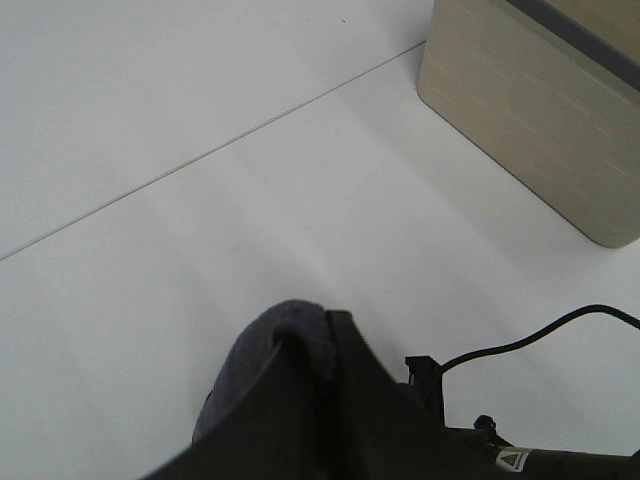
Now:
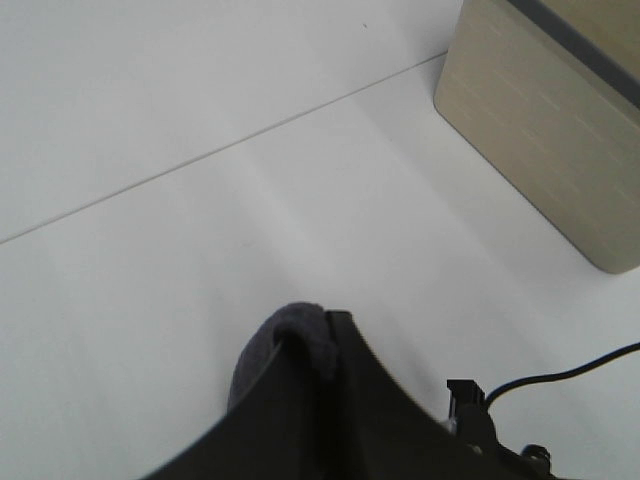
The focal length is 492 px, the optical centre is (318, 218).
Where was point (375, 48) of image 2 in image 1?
[355, 42]
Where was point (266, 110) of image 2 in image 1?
[249, 113]
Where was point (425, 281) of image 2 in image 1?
[422, 272]
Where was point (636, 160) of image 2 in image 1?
[623, 131]
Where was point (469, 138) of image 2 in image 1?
[456, 124]
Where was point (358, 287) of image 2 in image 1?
[354, 283]
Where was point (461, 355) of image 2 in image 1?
[464, 344]
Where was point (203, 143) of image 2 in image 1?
[188, 152]
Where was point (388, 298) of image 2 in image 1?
[385, 292]
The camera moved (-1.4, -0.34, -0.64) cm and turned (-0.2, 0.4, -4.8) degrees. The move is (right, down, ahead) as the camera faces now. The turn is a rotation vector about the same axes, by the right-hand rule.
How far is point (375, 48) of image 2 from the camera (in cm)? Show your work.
In image 1: (355, 42)
Lens distortion: small
Without the rotation = (355, 42) rotated by (0.2, -0.4, 4.8) degrees = (366, 44)
Disparity in x = 366 − 375 = -9 px, too small to triangulate
Estimated depth ≈ 69.6 cm
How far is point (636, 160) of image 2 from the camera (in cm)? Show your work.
In image 1: (623, 131)
Lens distortion: small
Without the rotation = (623, 131) rotated by (0.2, -0.4, 4.8) degrees = (625, 155)
Disparity in x = 625 − 636 = -11 px
Pixels from centre = 625 − 318 = 307 px
Depth = (focal length × move right − pixels from centre × move ahead) ÷ disparity = (492 × (-1.4) − 307 × (-0.64)) ÷ (-11) = (-688.8 − (-196.48)) ÷ (-11) = -492.32 ÷ (-11) = 44.8 cm
